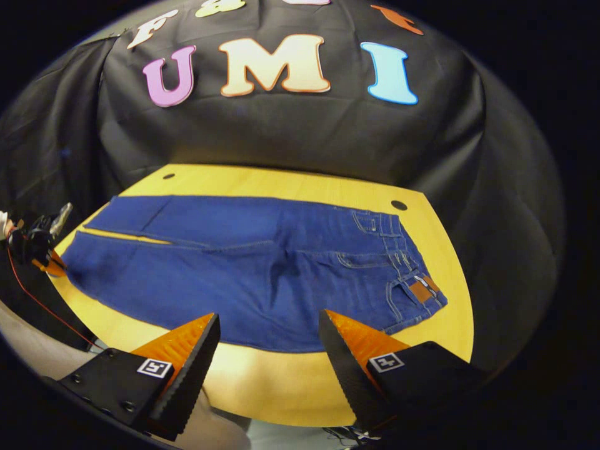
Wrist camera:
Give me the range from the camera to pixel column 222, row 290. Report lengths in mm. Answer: 286 mm.
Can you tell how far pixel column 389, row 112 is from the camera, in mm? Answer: 488 mm.
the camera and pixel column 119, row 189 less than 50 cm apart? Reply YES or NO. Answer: NO.
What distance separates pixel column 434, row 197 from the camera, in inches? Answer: 25.1 in.
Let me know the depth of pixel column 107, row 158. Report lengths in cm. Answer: 63.9 cm.
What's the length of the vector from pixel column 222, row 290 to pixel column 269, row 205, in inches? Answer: 10.6 in.
